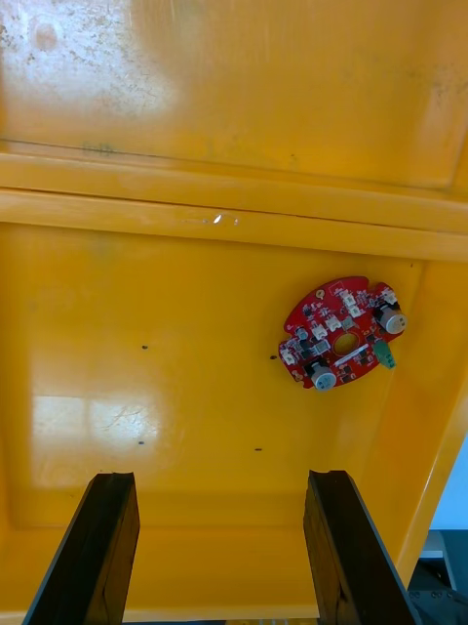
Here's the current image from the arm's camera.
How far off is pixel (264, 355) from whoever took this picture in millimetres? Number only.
286
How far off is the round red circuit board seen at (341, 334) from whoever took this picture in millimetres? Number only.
275
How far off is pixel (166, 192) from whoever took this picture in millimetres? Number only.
179
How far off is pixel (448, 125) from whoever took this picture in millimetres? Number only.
240
